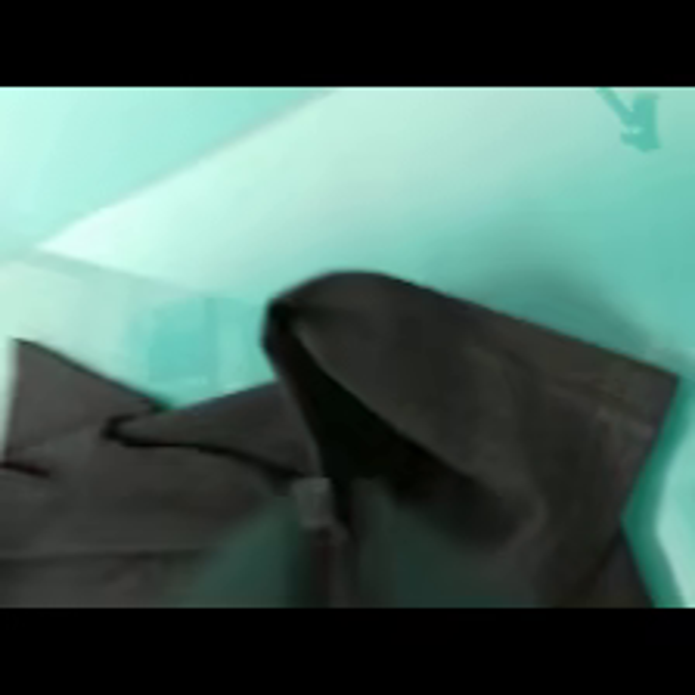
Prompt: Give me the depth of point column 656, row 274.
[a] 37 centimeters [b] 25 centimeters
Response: [b] 25 centimeters

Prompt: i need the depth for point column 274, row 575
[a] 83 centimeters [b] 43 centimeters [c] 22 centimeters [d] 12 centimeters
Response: [d] 12 centimeters

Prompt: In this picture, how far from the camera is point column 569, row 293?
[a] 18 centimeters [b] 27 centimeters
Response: [b] 27 centimeters

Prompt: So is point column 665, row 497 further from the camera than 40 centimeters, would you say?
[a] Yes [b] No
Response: [b] No

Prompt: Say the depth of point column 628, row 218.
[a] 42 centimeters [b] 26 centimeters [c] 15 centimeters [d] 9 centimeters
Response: [b] 26 centimeters

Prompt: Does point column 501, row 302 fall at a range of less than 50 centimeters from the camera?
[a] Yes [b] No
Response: [a] Yes

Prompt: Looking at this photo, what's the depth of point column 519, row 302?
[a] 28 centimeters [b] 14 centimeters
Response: [a] 28 centimeters

